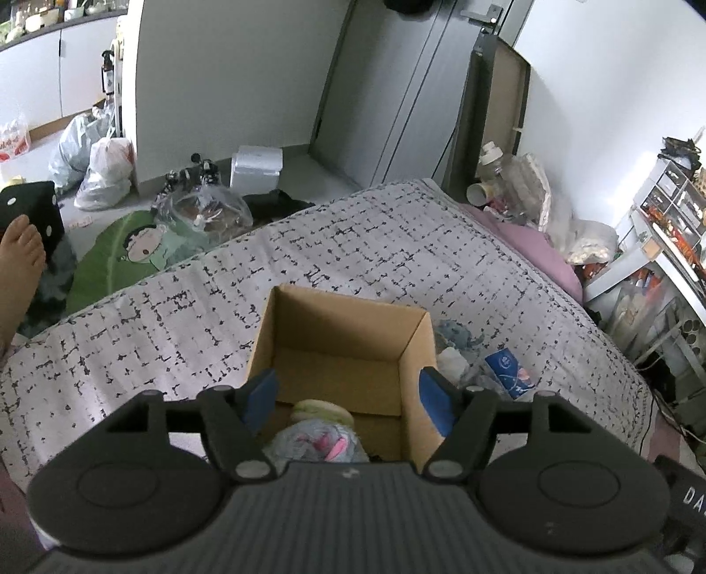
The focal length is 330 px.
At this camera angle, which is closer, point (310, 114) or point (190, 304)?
point (190, 304)

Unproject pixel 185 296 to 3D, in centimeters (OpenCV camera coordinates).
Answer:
(-19.5, 0.2, 35.7)

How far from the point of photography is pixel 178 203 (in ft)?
3.183

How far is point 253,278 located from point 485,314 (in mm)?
344

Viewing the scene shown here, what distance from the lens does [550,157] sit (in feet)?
2.841

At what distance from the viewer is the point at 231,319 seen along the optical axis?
1.194 ft

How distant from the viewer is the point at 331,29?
3.660 feet

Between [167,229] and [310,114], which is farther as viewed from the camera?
[310,114]

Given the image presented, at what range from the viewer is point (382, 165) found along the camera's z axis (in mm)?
1372

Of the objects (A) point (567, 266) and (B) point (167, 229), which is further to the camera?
(B) point (167, 229)

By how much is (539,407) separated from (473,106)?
79.9 centimetres

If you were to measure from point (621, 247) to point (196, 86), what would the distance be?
5.164 ft

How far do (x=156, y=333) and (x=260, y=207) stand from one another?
0.927 m

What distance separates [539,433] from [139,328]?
1.223 feet

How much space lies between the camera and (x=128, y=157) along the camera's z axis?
97.6 centimetres

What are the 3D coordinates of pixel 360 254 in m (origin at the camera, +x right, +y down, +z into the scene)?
(0.018, -0.062, 0.495)

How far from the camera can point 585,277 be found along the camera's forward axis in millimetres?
720

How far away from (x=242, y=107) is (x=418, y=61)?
742mm

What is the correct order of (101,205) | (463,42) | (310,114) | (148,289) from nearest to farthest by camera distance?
(148,289) < (463,42) < (101,205) < (310,114)

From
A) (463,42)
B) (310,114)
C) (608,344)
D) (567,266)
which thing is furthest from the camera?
(310,114)

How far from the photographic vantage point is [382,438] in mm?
306

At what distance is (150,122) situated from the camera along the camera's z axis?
36.13 inches

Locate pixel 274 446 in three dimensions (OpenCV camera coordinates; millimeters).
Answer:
(-57, 114, 226)
